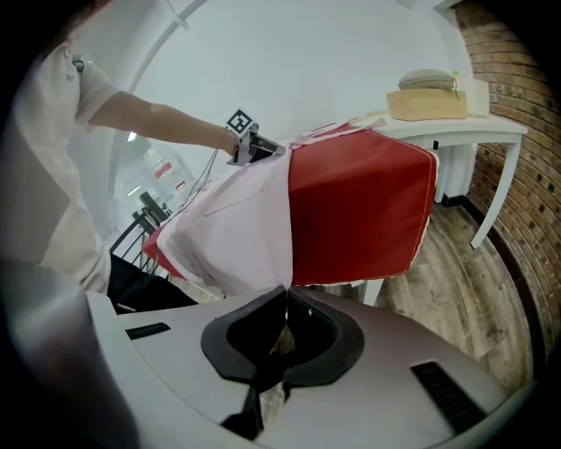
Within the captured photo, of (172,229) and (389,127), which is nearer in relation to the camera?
(389,127)

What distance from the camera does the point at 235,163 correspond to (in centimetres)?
36.2

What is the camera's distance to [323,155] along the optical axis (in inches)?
8.83

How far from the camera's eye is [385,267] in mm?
199

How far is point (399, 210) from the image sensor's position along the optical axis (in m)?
0.145

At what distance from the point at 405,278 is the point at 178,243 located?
3.694ft

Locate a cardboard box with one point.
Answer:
(429, 104)

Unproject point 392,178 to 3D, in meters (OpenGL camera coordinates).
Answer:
(0.126, 0.054, -0.128)

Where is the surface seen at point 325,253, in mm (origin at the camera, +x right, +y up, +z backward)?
(63, -47, -204)

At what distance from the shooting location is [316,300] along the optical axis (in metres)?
0.084

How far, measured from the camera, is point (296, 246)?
0.207 meters

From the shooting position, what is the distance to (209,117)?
735mm

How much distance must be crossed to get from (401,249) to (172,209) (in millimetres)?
1506

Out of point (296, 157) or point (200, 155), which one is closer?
point (296, 157)

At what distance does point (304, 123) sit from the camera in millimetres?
706

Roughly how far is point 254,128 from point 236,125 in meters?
0.051

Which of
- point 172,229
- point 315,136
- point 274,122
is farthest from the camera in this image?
point 274,122

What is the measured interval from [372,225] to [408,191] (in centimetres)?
6.6

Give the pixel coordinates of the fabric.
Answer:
(236, 220)
